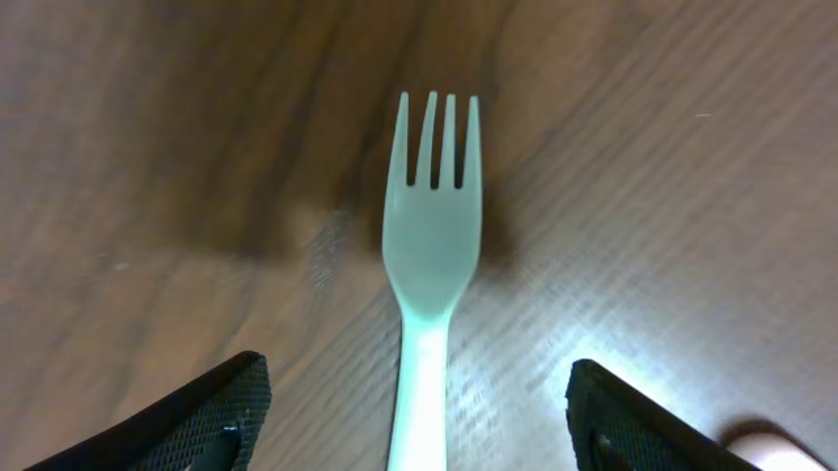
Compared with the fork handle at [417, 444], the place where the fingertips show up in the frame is higher.
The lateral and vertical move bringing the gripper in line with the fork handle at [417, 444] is 0 centimetres to the right and 4 centimetres down.
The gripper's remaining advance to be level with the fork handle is 2 centimetres.
